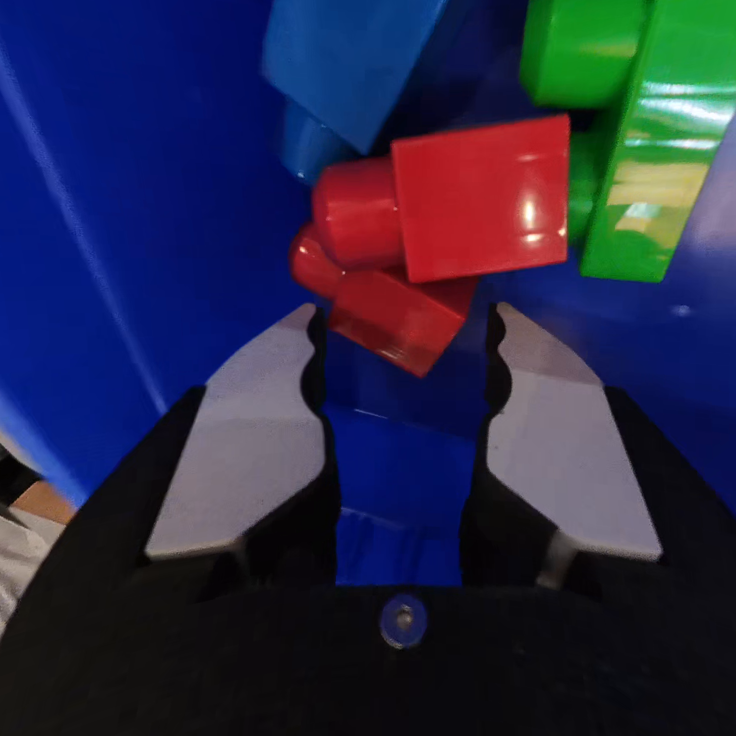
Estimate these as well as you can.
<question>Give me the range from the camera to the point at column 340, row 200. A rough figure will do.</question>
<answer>0.09 metres</answer>
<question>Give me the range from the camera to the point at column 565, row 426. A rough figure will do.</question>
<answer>0.08 metres</answer>
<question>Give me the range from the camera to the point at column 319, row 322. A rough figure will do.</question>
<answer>0.12 metres</answer>
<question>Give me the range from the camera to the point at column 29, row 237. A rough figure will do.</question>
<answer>0.07 metres</answer>
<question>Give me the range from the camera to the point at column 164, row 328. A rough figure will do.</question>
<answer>0.11 metres</answer>
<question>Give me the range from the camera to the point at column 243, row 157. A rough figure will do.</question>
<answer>0.11 metres</answer>
